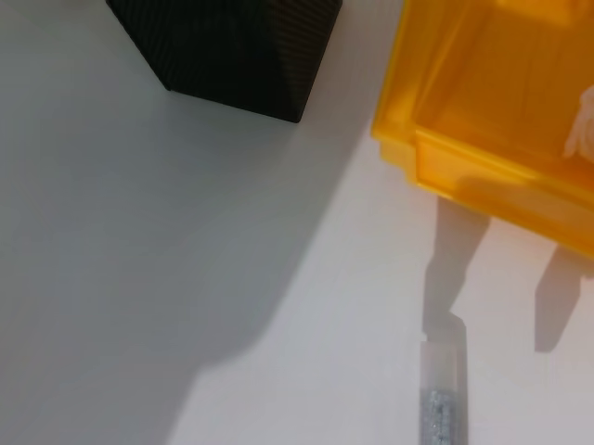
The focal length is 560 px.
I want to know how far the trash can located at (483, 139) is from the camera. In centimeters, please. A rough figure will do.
25 centimeters
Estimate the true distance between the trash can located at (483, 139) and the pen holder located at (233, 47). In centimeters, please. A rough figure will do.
12 centimeters
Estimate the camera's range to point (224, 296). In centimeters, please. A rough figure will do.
25 centimeters
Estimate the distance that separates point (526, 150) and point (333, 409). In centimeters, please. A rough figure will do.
14 centimeters
